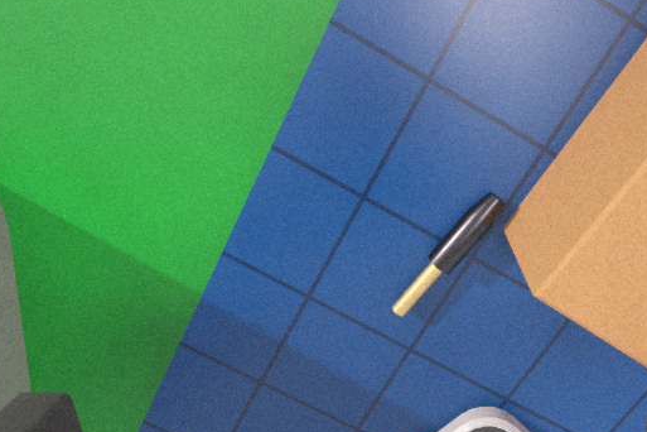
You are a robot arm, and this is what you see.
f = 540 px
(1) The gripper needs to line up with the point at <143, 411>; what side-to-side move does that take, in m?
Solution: It comes to 0.074 metres left.
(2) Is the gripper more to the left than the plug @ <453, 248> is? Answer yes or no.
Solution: yes
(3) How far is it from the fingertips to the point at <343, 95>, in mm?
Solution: Roughly 75 millimetres.
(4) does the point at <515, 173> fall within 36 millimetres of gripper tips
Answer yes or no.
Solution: no
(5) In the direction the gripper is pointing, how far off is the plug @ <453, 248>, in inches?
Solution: Looks like 1.8 inches.
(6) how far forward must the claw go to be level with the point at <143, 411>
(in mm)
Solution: Looks like 55 millimetres.
